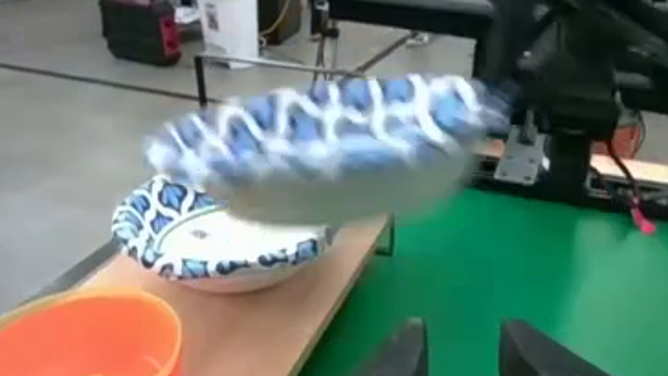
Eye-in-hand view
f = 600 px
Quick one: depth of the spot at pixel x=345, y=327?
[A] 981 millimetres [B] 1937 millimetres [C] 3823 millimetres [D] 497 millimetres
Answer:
[D]
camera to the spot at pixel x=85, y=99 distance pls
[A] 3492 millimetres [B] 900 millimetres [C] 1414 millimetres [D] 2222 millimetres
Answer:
[A]
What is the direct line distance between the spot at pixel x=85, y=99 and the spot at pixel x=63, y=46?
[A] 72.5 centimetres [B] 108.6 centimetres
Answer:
[B]
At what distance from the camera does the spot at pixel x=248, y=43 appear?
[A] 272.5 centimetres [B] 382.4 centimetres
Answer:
[B]
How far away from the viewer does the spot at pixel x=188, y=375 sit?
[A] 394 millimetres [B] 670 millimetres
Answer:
[A]
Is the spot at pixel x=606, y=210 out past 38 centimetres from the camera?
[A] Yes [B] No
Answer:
[A]
